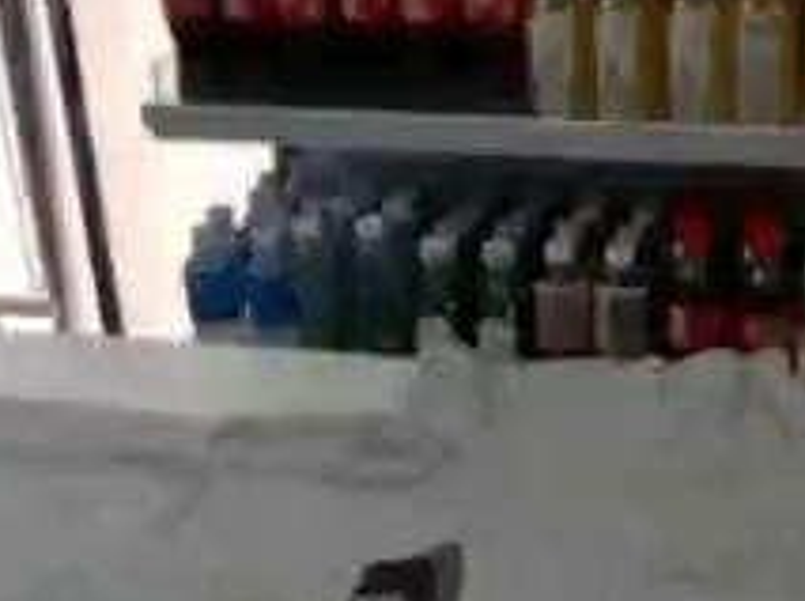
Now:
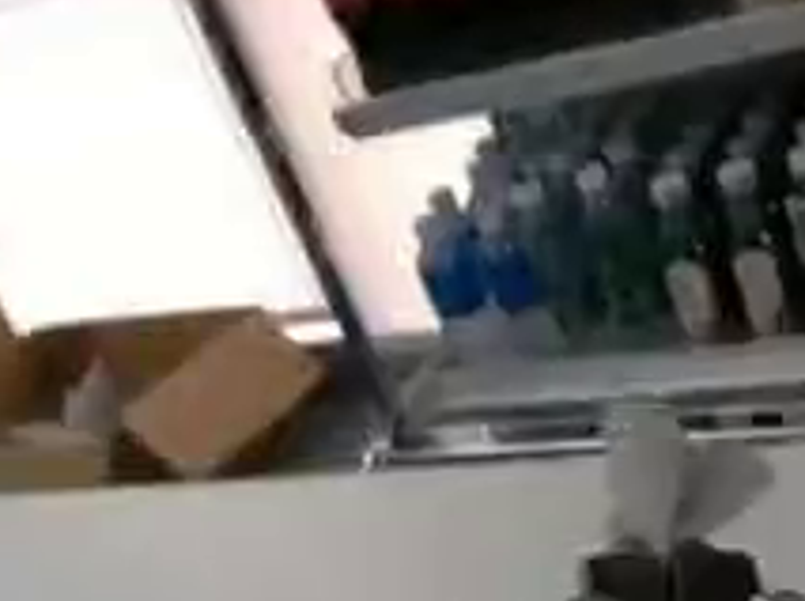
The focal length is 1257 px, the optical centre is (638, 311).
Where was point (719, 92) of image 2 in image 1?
[495, 179]
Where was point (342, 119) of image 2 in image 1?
[149, 114]
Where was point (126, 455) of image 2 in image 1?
out of view
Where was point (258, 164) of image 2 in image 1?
[19, 142]
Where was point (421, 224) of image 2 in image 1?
[196, 233]
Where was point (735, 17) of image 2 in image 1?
[528, 117]
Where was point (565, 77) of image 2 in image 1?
[367, 131]
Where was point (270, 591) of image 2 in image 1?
[156, 408]
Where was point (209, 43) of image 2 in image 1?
[0, 16]
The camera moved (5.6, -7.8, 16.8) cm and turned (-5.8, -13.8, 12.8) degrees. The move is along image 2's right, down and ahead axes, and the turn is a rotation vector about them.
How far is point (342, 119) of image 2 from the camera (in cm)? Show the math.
Same point in image 1: (149, 114)
Lens distortion: small
Corrected for the turn = (149, 114) rotated by (5.8, 13.8, -12.8) degrees = (423, 75)
Parallax in x = 423 - 342 = 81 px
Pixels from centre = 423 - 638 = -215 px
Depth = (focal length * move right - pixels from centre * move ahead) / parallax = (1257 * 5.6 - (-215) * 16.8) / 81 = (7039.2 - (-3612)) / 81 = 10651.2 / 81 = 131.5 cm
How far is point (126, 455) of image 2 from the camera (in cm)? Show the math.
Same point in image 1: out of view, so can't triangulate
Depth ~ 203.8 cm
